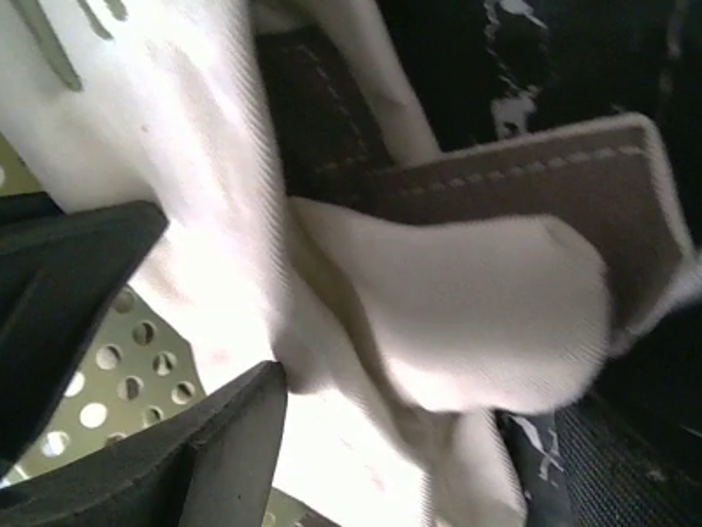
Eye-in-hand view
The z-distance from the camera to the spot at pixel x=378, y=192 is 5.3 inches.
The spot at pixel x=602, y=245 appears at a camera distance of 4.1 inches.
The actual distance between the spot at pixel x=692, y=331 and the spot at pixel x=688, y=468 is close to 1.6 inches.
